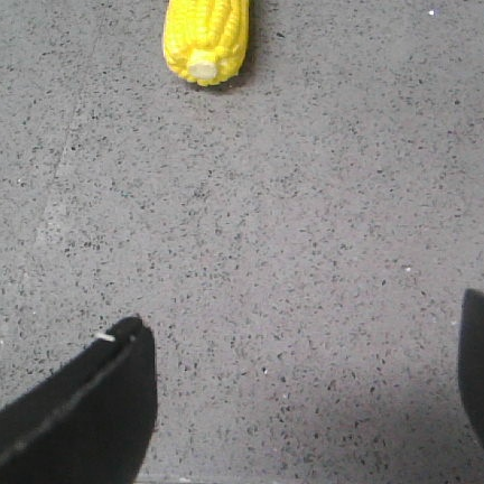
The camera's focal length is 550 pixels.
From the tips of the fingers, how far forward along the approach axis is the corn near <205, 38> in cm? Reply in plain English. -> Still 22.9 centimeters.
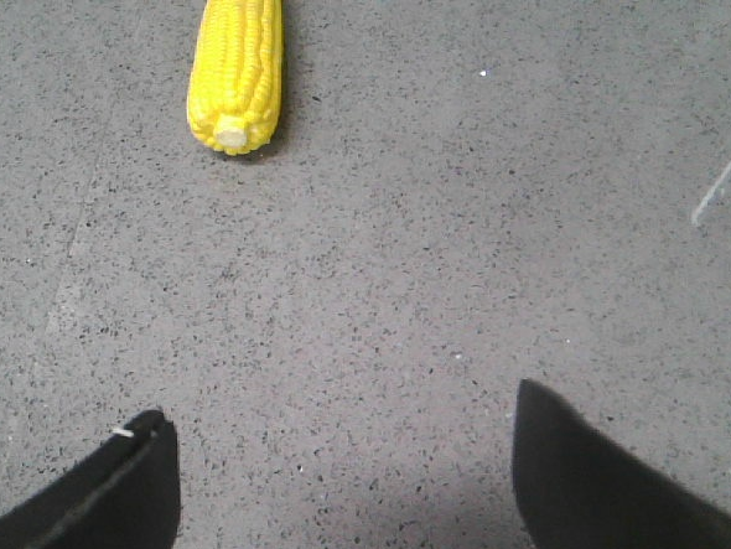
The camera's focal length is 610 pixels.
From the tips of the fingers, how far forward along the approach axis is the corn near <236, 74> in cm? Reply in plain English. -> Still 24.2 centimeters.
